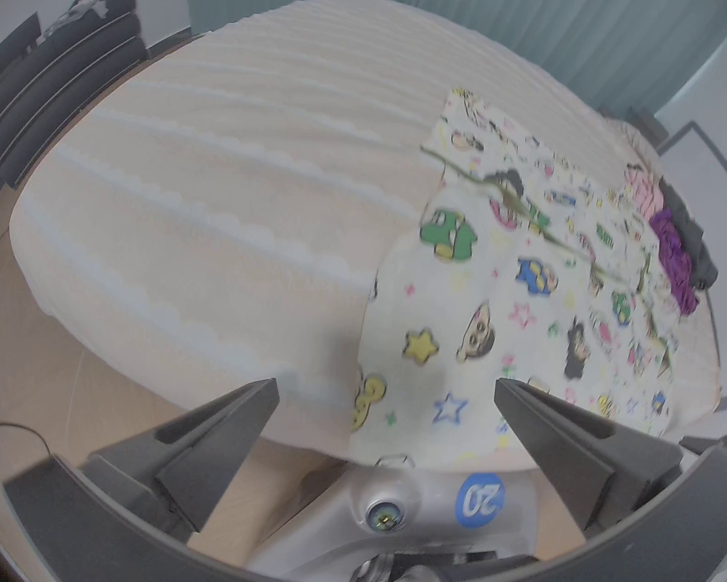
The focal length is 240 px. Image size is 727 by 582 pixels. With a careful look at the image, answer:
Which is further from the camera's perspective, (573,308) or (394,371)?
(573,308)

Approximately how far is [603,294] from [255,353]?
370mm

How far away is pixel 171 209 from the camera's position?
6.06 inches

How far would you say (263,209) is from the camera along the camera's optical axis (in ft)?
0.55

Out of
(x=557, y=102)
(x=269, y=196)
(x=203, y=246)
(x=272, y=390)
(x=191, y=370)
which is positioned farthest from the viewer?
(x=557, y=102)

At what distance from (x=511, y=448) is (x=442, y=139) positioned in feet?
1.02

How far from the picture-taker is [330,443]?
13.5 cm

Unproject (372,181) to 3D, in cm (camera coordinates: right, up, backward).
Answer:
(0.6, 9.5, -19.5)

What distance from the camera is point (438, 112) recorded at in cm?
25.9

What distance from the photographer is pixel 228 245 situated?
0.15 m

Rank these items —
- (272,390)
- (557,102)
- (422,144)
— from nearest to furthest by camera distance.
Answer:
(272,390), (422,144), (557,102)

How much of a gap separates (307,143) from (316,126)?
31 mm

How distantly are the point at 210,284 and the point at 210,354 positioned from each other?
4.5 cm

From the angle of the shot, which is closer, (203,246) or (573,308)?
(203,246)

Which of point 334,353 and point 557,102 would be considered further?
point 557,102

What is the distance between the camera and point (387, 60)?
298 mm

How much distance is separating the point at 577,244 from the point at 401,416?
28.6 cm

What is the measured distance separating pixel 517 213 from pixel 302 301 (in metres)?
0.23

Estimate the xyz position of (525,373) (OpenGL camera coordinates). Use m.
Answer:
(0.124, -0.067, -0.158)

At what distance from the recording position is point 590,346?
0.604 ft

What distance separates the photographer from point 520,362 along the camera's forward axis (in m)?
0.16

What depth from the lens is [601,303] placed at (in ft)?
0.68

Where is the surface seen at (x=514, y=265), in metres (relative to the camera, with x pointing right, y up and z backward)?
(0.136, 0.021, -0.190)
